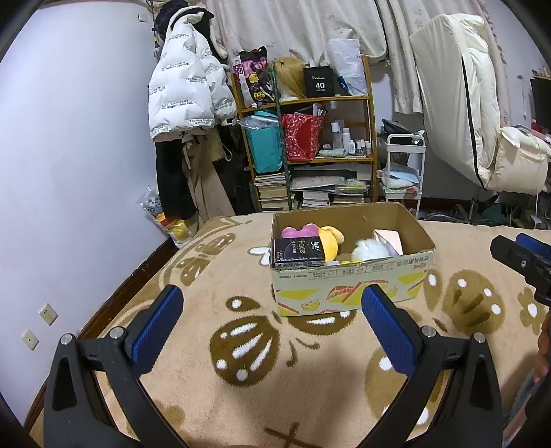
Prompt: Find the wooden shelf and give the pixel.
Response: (333,161)

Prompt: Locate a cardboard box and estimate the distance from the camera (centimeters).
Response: (351,281), 26.5 centimetres

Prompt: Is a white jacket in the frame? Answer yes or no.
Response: Yes.

